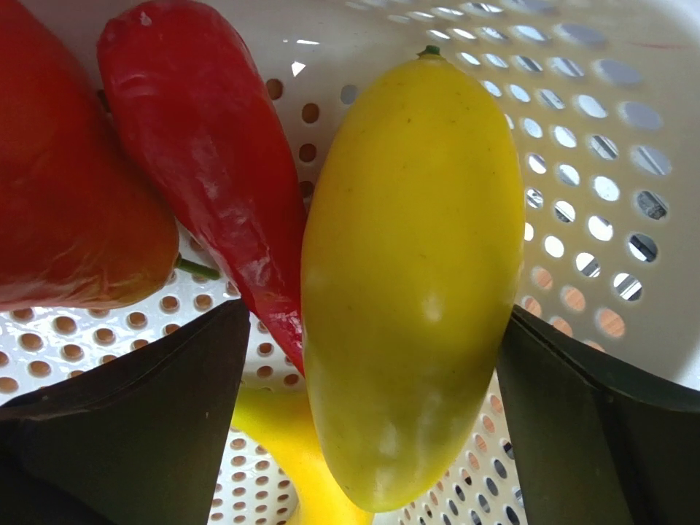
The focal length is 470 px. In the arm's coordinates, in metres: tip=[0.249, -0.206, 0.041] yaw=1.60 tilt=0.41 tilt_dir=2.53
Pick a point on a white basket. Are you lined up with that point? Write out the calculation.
White basket: pixel (653, 90)
Going straight down, the gripper lands at: (365, 314)
Gap right in the picture ≈ 0.041 m
Gap up in the picture ≈ 0.075 m
Picture right, in the arm's axes = (cos(yaw), sin(yaw)) = (cos(1.60), sin(1.60)) = (-0.029, 1.000)
Picture up, in the arm's axes = (-sin(yaw), cos(yaw)) = (-1.000, -0.029)
Move = gap right × picture right + gap up × picture up = 0.041 × (-0.029, 1.000) + 0.075 × (-1.000, -0.029) = (-0.076, 0.039) m
New position = tip + move = (0.249, -0.206) + (-0.076, 0.039) = (0.173, -0.167) m
Distance to move = √((-0.076)² + 0.039²) = 0.085 m
Lined up (within 0.02 m)? 0.085 ≥ 0.02, so no
